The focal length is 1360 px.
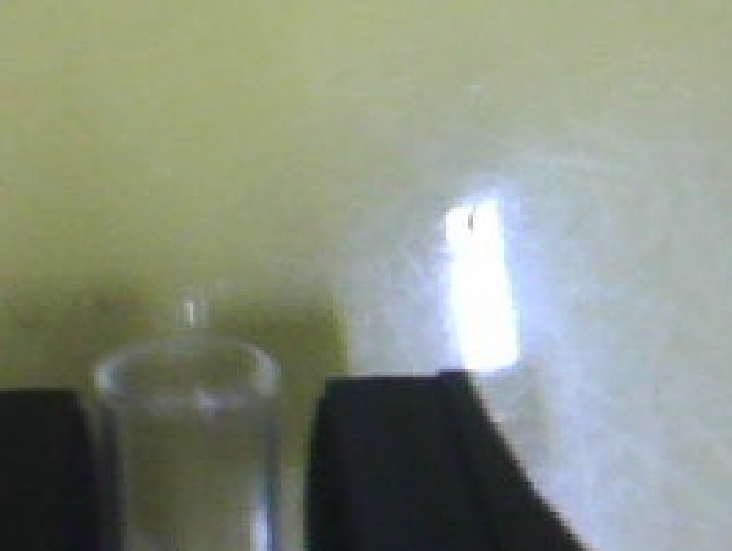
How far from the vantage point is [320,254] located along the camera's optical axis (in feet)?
0.500

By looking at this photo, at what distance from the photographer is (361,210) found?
153mm

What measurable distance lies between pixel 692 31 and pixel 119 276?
0.071m

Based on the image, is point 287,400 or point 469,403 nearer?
point 469,403

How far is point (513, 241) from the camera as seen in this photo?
156 millimetres

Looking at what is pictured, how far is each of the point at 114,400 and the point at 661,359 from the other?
6.7 cm

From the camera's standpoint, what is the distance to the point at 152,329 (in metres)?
0.148

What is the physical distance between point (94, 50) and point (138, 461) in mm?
47

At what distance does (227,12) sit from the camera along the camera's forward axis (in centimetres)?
14.6

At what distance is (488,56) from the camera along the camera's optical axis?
0.154m

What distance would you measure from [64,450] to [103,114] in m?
0.055

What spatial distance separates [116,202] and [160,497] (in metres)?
0.037

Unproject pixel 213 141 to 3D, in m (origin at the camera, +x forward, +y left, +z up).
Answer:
(0.148, 0.017, 0.015)

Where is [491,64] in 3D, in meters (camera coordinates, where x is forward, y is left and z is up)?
(0.154, -0.014, 0.024)

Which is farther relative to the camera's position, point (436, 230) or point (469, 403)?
point (436, 230)

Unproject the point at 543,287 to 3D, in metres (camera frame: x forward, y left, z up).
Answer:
(0.157, -0.020, -0.001)

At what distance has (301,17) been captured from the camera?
0.148 meters

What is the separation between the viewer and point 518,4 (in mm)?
154

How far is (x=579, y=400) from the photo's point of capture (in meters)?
0.160

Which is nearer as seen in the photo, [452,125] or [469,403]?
[469,403]

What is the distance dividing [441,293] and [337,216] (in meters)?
0.015
